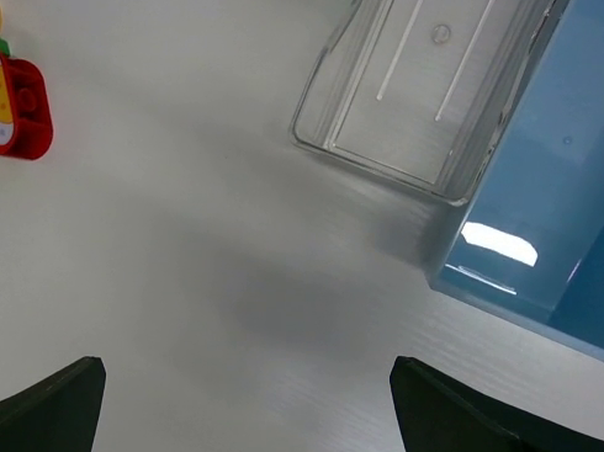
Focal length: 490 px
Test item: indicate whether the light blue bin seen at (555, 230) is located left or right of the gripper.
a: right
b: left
a
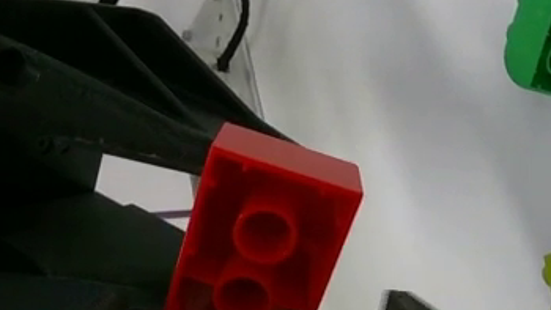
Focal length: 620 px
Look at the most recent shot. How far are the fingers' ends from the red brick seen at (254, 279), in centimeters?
1.8 cm
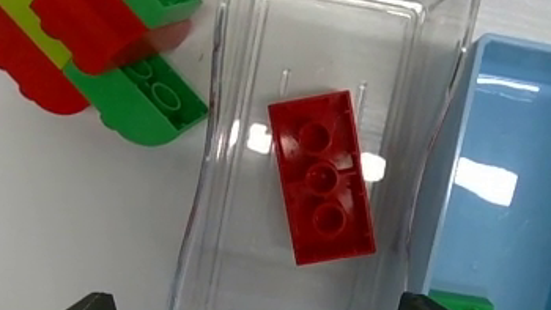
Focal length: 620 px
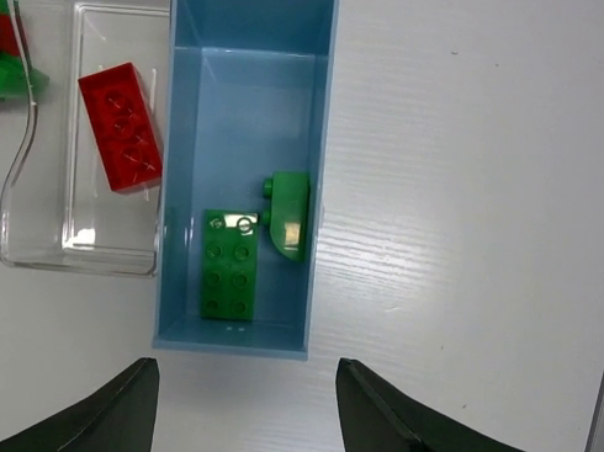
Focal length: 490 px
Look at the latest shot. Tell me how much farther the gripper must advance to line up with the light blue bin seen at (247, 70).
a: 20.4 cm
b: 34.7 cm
a
